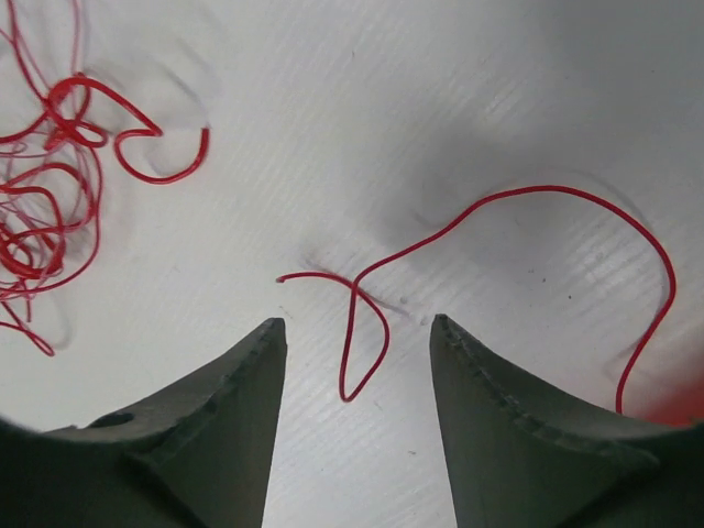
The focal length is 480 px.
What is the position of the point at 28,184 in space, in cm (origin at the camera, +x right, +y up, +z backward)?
(-16.8, 4.1, -24.8)

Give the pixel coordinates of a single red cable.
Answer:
(552,188)

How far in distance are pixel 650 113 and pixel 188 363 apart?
22.9 centimetres

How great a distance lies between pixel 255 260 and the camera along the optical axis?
21.3 cm

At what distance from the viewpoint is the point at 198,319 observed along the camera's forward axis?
0.237 meters

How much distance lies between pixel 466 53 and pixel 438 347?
9.8 centimetres

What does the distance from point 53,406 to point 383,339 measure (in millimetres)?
238

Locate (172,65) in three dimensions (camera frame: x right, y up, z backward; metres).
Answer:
(-0.074, 0.082, -0.196)

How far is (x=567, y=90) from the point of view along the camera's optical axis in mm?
150

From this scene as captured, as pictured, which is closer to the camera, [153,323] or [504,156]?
[504,156]

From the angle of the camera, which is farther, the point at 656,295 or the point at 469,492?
the point at 656,295

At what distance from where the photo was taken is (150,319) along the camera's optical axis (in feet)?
0.817

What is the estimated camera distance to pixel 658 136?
0.476ft

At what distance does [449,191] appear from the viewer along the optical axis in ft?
0.568

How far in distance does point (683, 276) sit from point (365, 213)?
0.370ft

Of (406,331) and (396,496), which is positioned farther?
(396,496)

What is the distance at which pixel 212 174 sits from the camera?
0.206 meters

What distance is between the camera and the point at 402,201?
0.594 feet
